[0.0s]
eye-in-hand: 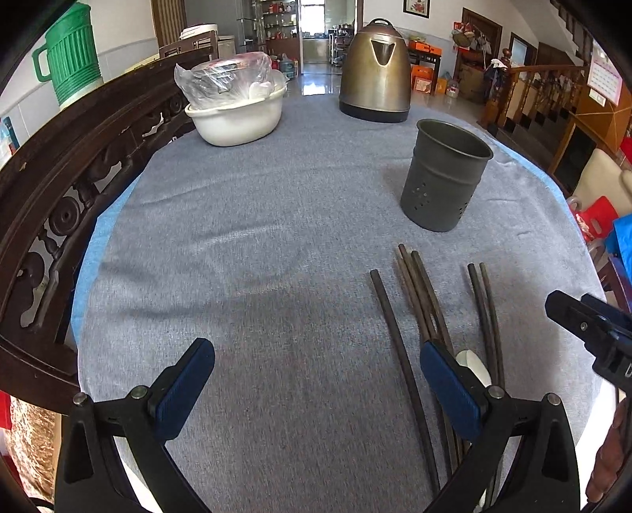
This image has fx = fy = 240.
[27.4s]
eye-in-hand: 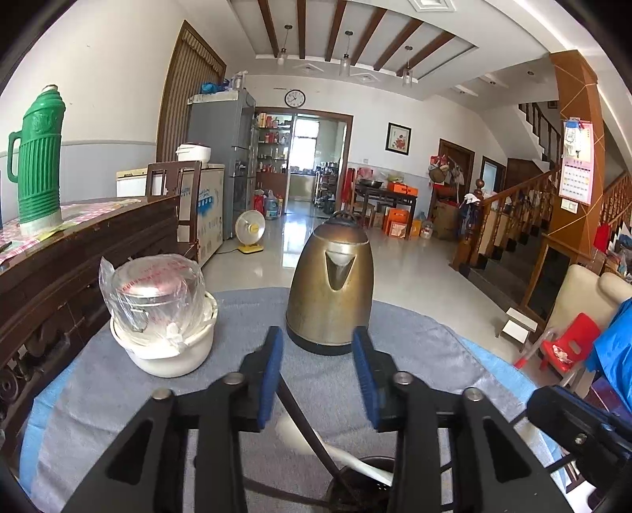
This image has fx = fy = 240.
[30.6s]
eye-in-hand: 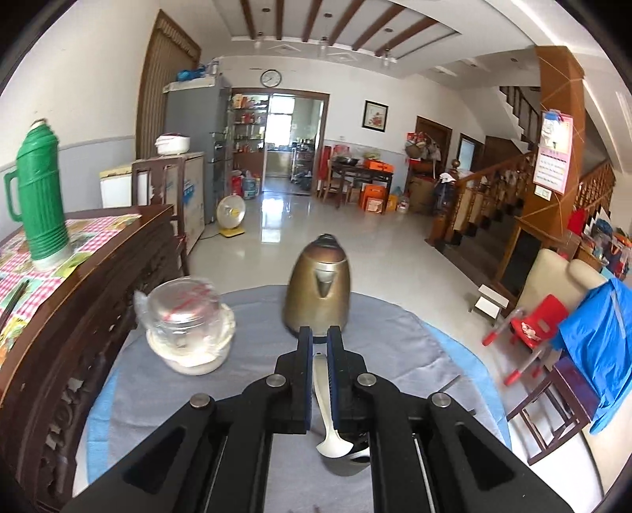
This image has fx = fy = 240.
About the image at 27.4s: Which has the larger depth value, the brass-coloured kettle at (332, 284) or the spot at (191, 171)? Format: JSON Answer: {"answer": "spot at (191, 171)"}
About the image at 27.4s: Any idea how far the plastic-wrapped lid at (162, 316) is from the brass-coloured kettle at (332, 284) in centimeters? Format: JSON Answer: {"answer_cm": 24.1}
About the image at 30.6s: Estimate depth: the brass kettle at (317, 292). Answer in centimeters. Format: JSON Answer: {"answer_cm": 47.3}
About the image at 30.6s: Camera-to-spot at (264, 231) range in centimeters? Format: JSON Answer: {"answer_cm": 263.7}
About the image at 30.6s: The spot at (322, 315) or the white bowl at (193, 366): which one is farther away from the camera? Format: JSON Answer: {"answer": "spot at (322, 315)"}
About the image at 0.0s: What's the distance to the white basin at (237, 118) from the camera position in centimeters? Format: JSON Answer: {"answer_cm": 30.2}
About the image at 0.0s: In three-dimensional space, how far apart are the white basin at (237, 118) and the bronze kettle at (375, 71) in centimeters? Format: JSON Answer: {"answer_cm": 26.6}
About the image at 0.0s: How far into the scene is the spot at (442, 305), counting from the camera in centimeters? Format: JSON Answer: {"answer_cm": 18.6}
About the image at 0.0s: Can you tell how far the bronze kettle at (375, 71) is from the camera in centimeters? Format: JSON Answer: {"answer_cm": 32.2}
